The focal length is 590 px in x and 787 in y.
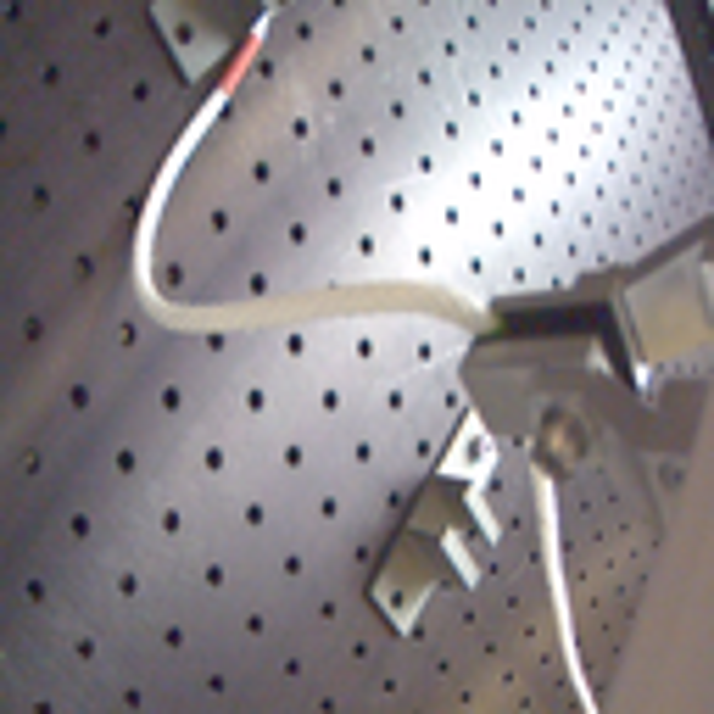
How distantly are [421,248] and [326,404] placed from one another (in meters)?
0.073

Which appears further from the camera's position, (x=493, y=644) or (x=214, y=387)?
(x=493, y=644)

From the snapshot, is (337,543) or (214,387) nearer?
(214,387)

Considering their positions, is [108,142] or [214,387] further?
[214,387]

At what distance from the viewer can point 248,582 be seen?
22.9 centimetres

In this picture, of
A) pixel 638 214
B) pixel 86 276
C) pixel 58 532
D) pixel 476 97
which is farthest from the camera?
pixel 638 214

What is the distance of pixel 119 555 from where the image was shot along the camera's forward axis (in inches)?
7.85

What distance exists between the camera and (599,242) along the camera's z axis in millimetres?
363

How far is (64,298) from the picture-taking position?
188 mm

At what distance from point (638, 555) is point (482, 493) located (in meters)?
0.182

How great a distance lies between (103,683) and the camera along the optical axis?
0.637 feet

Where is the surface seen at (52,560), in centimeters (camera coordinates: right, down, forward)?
(-11.0, 5.3, 18.5)

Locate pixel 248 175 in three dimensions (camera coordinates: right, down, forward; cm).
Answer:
(-4.6, -5.6, 22.8)

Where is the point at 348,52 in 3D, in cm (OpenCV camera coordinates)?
(-0.6, -10.6, 25.4)

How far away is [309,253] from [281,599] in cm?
11.0

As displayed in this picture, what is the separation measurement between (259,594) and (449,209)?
6.52 inches

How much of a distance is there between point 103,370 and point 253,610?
95mm

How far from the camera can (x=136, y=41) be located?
20.0cm

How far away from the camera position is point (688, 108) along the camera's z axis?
45.3 cm

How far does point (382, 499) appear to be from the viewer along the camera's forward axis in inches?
10.45

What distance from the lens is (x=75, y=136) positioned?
0.619ft

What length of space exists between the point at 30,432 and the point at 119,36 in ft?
0.376

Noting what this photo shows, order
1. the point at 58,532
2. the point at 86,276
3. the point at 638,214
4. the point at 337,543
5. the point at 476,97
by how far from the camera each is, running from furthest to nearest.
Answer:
1. the point at 638,214
2. the point at 476,97
3. the point at 337,543
4. the point at 86,276
5. the point at 58,532
